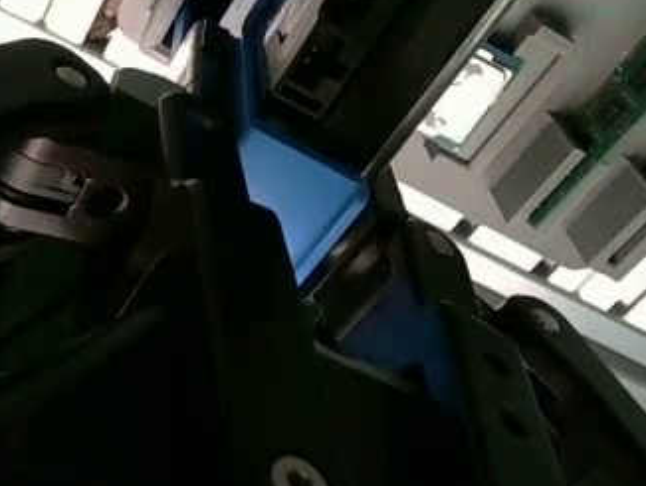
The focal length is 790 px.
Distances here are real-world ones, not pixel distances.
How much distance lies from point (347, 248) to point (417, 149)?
15.5 centimetres

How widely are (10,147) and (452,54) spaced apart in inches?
2.66

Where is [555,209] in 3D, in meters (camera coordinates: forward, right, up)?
(0.281, 0.078, 0.012)

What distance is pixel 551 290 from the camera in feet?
1.126

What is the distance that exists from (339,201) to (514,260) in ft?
0.708

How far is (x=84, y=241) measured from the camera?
10.6 cm

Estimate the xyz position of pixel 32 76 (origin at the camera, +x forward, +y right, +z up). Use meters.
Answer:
(0.100, -0.039, 0.022)

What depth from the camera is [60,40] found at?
261mm

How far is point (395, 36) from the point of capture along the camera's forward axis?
4.81 inches

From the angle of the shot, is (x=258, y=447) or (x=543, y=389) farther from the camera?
(x=543, y=389)

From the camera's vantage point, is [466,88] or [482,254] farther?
[482,254]

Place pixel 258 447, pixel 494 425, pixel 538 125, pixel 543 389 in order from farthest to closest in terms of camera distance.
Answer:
pixel 538 125, pixel 543 389, pixel 494 425, pixel 258 447

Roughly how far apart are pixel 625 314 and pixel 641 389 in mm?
46

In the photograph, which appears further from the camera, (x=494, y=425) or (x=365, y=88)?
(x=365, y=88)

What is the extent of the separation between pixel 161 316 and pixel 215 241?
0.034ft

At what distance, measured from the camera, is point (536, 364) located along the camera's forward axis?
0.399ft

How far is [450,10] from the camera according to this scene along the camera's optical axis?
120 millimetres

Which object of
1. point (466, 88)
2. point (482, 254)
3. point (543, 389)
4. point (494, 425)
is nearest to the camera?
point (494, 425)

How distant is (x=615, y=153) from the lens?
297 mm

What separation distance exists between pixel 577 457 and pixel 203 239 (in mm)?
60

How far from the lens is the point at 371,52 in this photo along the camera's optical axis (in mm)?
124

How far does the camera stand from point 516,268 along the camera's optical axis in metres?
0.335

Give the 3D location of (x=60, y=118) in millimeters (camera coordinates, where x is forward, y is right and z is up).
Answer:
(99, -35, 16)
